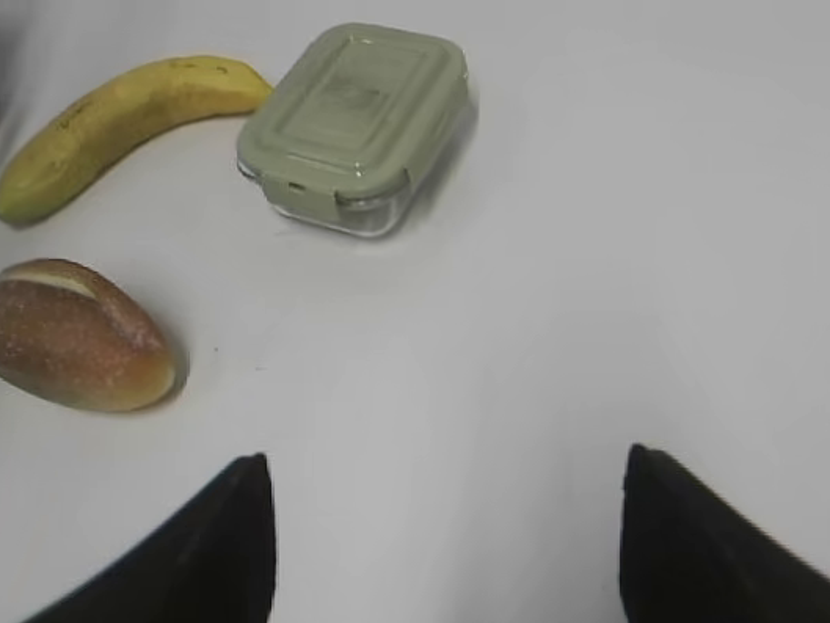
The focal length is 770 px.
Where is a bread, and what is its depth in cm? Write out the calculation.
Position in the image: (63, 336)
Edges: (41, 397), (101, 276)
Apparent size = √((101 - 41)² + (397 - 276)²) = 135 px
Actual size ≈ 6.5 cm
Distance from the camera = focal length · actual size / apparent size = 770 · 6.5 / 135 = 37.1 cm
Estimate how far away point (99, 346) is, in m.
0.369
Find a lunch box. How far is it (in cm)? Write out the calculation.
Position in the image: (356, 116)
Edges: (285, 75), (432, 171)
Apparent size = √((432 - 285)² + (171 - 75)²) = 176 px
Actual size ≈ 10.8 cm
Distance from the camera = focal length · actual size / apparent size = 770 · 10.8 / 176 = 47.2 cm
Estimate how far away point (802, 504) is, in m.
0.350
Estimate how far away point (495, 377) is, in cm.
40.0
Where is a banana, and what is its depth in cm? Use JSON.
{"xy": [123, 116], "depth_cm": 50.1}
